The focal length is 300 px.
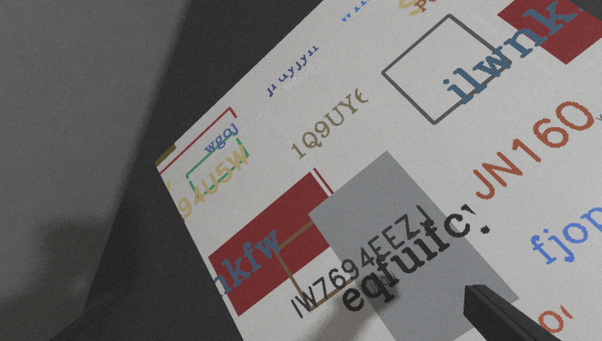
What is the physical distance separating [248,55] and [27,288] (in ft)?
1.697

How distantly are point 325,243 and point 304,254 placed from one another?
12mm

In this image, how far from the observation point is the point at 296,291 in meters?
0.148

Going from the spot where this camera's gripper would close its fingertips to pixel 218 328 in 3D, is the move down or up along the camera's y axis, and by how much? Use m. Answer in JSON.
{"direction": "down", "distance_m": 0.041}

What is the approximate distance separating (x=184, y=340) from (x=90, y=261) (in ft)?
1.556

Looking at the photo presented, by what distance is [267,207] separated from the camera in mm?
161

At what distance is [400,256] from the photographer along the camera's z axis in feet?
0.438

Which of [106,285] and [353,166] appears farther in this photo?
[106,285]

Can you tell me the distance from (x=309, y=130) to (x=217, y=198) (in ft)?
0.215

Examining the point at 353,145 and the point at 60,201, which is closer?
the point at 353,145

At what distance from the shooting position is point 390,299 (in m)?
0.132

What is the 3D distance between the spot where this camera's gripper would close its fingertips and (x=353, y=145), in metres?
0.080

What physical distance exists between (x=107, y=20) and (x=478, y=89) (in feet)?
1.712

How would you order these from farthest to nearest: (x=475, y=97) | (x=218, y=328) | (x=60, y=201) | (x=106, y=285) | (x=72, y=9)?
(x=60, y=201)
(x=72, y=9)
(x=106, y=285)
(x=218, y=328)
(x=475, y=97)

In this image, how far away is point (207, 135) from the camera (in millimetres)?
185

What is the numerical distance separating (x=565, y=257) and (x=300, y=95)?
0.134 meters

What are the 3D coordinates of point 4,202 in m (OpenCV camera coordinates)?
(-0.389, 0.041, 0.399)

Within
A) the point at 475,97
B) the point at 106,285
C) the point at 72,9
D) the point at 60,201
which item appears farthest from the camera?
the point at 60,201

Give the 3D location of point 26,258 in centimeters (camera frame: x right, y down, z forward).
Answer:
(-39.5, 12.6, 43.8)

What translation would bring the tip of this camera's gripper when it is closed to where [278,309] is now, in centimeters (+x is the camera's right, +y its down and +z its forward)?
(-1.1, 2.7, 5.2)

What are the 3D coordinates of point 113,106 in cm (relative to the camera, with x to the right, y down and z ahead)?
(-30.4, -10.3, 49.5)

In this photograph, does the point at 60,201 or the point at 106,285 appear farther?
the point at 60,201

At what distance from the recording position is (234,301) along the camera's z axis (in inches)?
6.25

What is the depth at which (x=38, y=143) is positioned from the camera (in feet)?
1.365

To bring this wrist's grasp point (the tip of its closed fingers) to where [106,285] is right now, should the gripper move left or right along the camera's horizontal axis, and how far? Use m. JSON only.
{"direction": "left", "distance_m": 0.124}

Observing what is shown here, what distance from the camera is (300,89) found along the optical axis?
16.7cm

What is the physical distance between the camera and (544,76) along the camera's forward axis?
0.412ft
